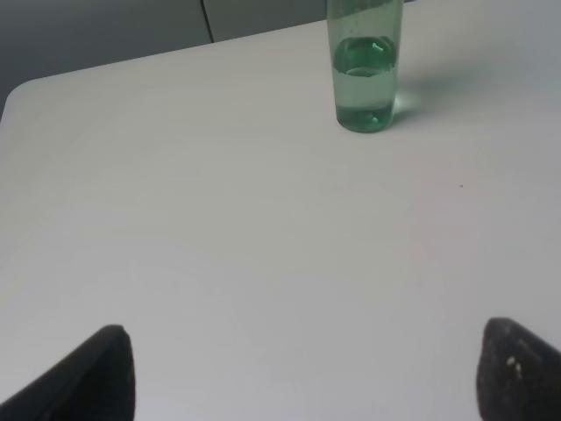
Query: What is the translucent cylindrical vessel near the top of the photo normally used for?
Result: It is normally used for holding a liquid.
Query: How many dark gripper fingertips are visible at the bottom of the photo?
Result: Two
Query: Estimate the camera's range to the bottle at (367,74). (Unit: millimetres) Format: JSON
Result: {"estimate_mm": 474}
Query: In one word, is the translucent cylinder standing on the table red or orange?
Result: Green
